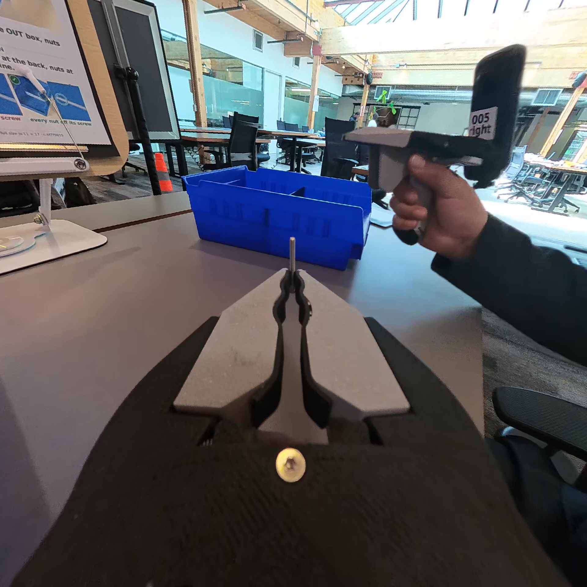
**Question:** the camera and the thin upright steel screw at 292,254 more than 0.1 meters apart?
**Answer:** yes

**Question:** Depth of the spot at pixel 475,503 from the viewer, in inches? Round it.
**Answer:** 2 inches

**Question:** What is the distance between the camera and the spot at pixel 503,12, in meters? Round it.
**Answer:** 4.66 meters

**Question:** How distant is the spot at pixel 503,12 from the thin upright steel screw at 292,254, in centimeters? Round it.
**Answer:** 800 centimeters

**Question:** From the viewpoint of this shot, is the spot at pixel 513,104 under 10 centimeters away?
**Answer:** no

